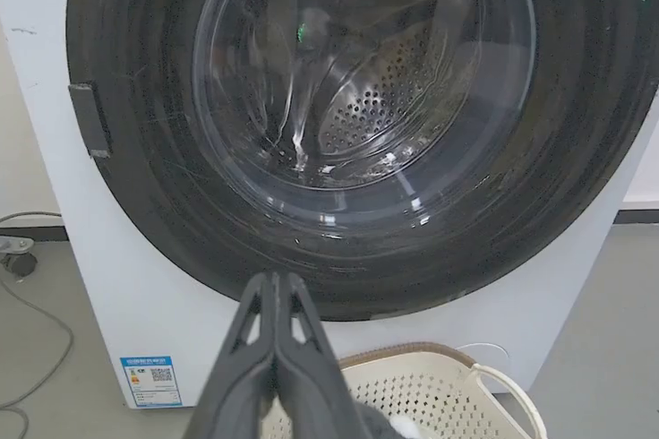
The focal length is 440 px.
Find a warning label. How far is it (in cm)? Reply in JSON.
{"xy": [148, 371], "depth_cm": 60.6}
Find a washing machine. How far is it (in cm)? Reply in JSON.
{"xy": [358, 117], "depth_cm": 46.4}
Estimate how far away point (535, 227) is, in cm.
44.3
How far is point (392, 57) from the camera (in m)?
0.425
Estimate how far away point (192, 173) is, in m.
0.426
